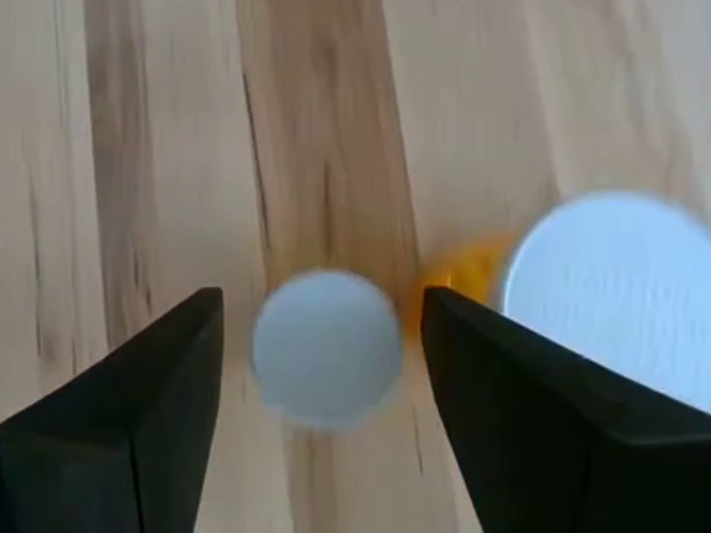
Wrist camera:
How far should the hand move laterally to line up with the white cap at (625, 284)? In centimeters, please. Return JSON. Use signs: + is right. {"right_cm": 5.0}
